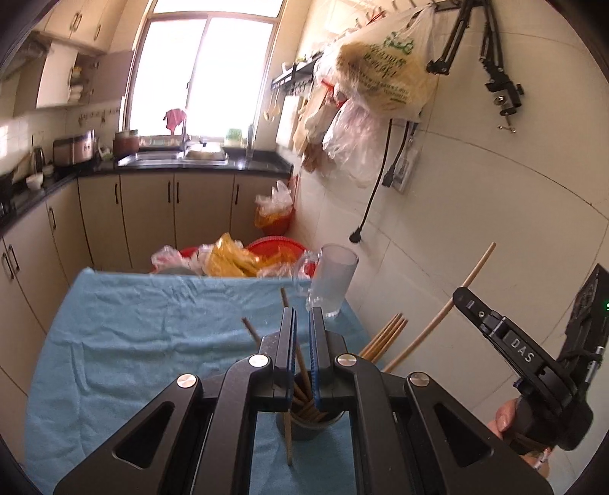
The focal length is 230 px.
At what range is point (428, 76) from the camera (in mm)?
345

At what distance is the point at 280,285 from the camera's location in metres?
0.575

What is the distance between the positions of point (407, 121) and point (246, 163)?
1.120 meters

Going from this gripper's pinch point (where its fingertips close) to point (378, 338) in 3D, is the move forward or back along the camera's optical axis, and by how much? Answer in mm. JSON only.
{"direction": "forward", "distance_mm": 131}

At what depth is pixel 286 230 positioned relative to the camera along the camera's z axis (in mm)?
1361

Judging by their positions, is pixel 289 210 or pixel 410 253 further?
pixel 289 210

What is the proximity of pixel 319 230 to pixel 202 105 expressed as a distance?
1.456 meters

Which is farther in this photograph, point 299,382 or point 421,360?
point 421,360

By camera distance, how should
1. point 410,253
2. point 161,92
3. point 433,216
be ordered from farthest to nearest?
point 161,92
point 410,253
point 433,216

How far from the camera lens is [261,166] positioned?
138.6 cm

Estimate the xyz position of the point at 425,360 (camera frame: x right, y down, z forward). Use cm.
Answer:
(28.2, 24.4, 44.4)

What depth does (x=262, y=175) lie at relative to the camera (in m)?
1.328

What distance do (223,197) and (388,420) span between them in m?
1.422

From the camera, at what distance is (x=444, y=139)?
395mm

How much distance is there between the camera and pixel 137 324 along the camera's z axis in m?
0.359

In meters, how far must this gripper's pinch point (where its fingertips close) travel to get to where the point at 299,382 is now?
0.191

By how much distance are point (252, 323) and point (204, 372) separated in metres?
0.148

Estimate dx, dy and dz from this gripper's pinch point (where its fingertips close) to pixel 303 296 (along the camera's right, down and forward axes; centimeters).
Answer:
(0.2, 6.8, 42.9)

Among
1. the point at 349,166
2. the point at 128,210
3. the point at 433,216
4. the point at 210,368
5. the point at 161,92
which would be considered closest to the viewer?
the point at 210,368

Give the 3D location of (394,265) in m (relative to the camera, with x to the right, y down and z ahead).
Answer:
(0.236, 0.031, 0.572)

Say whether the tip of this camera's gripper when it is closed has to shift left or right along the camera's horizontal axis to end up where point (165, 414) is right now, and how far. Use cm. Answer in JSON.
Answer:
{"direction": "left", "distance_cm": 4.3}

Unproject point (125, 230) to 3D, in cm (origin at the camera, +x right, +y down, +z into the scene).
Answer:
(-115.7, -14.8, 120.3)

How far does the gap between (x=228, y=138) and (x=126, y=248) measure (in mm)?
1129

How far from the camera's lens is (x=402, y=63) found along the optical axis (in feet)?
1.076

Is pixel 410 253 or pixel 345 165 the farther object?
pixel 345 165

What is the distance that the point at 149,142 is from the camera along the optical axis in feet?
4.720

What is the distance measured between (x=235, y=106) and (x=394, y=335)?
6.304ft
